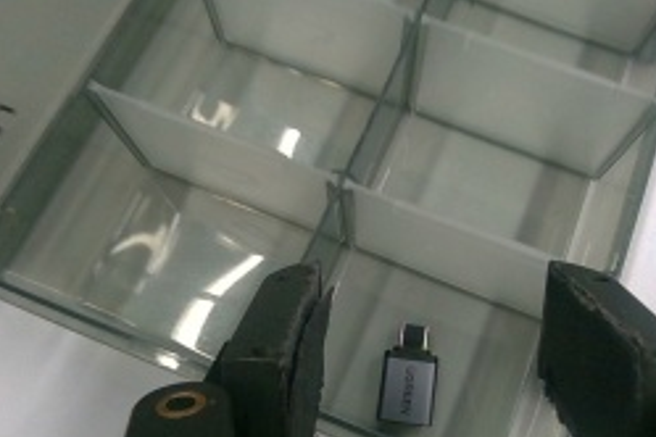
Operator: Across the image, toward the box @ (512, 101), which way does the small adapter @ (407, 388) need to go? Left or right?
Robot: right
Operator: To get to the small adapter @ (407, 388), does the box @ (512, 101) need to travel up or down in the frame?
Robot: down
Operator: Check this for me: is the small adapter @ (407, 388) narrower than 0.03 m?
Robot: Yes
